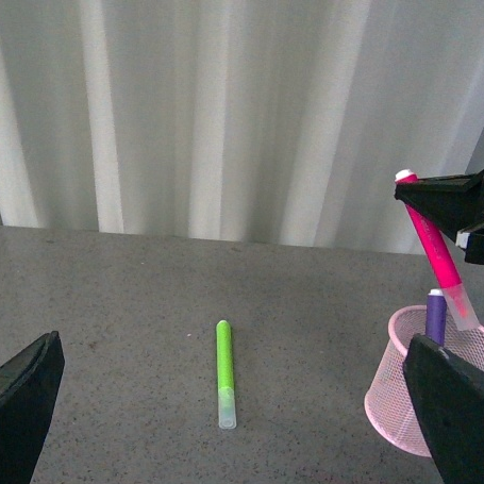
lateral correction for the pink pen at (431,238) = right
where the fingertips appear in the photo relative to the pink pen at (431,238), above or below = below
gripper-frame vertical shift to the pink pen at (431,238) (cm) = down: 7.3
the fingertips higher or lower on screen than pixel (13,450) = higher
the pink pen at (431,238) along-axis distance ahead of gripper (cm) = 20.4
